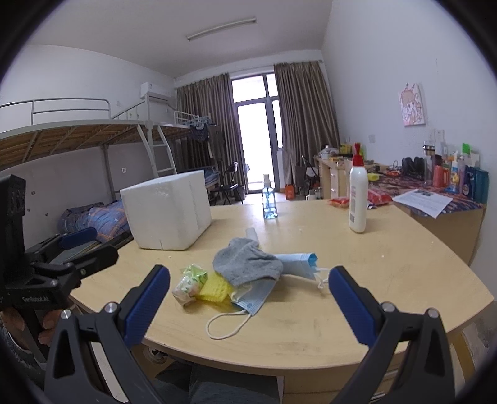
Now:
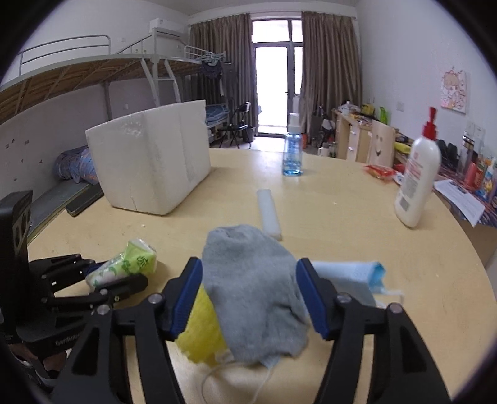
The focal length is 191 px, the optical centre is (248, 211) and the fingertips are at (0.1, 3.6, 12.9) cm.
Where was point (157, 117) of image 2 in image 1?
[178, 183]
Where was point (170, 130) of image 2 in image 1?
[185, 193]
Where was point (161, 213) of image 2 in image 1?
[181, 249]
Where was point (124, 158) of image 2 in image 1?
[154, 212]
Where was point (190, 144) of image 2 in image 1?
[198, 202]
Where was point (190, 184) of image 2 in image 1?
[199, 231]
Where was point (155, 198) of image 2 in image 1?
[178, 238]
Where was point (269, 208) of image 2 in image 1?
[253, 238]
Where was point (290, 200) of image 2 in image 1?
[269, 233]
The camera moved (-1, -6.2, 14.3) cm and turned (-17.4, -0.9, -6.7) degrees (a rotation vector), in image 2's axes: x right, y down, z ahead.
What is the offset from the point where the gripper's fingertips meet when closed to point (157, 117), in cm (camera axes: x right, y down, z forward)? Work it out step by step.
Same point in image 1: (178, 183)
Lens distortion: too large to triangulate
Depth by eye ≈ 21.1 cm
Right of the camera ≈ -12.1 cm
Down from the camera ≈ -12.6 cm
Offset = (right, down, depth) - fingertips = (-12.1, -12.6, 21.1) - (0.1, 3.6, 12.9) = (-12.2, -16.2, 8.2) cm
Between the fingers? no
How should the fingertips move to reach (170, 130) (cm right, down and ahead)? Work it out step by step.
Same point in image 1: (185, 193)
Lens distortion: too large to triangulate
Depth by eye ≈ 24.5 cm
Right of the camera ≈ -11.6 cm
Down from the camera ≈ -11.8 cm
Offset = (right, down, depth) - fingertips = (-11.6, -11.8, 24.5) - (0.1, 3.6, 12.9) = (-11.7, -15.4, 11.6) cm
Between the fingers? no
